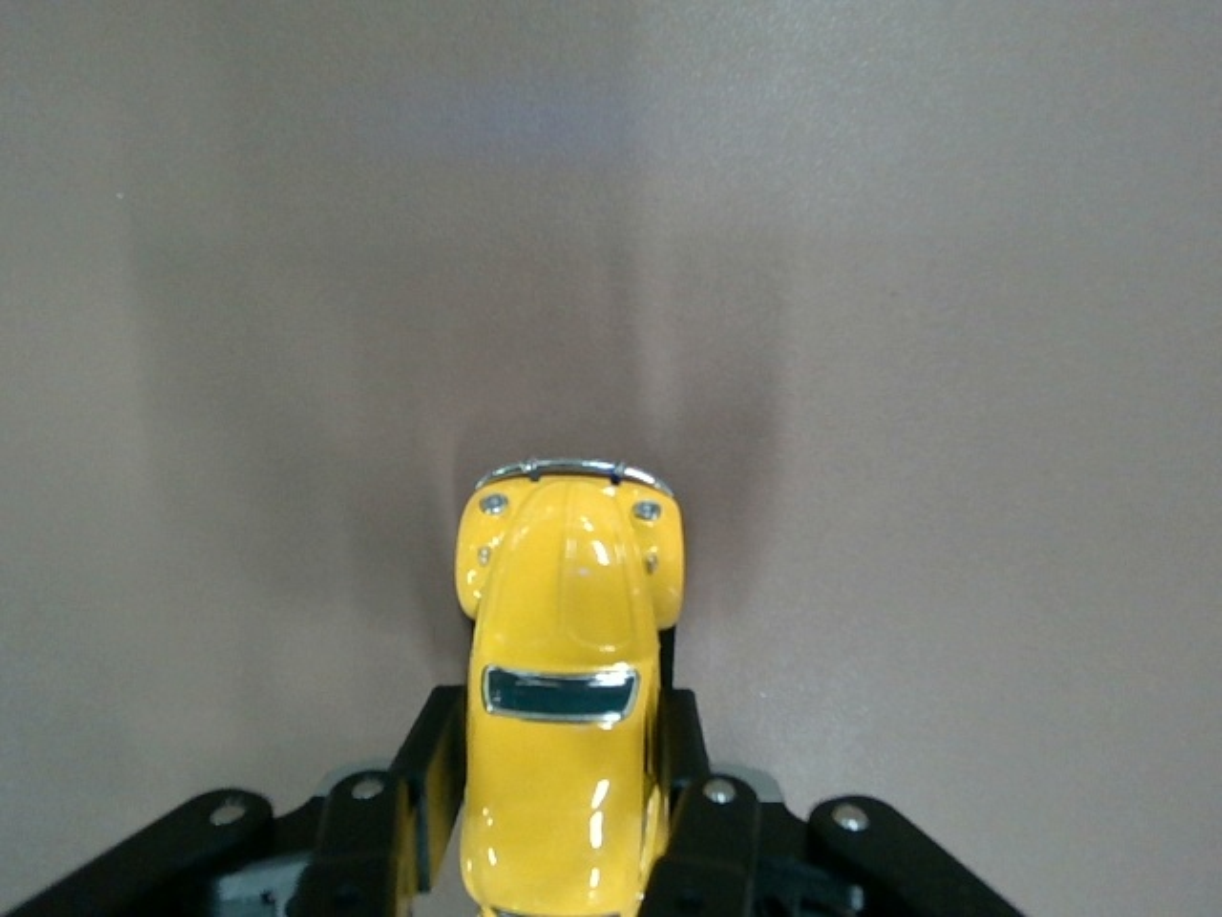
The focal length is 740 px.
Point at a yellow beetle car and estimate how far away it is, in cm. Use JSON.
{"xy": [569, 545], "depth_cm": 14.1}
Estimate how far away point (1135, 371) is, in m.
0.158
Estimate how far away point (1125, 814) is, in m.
0.175
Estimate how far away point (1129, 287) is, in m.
0.155
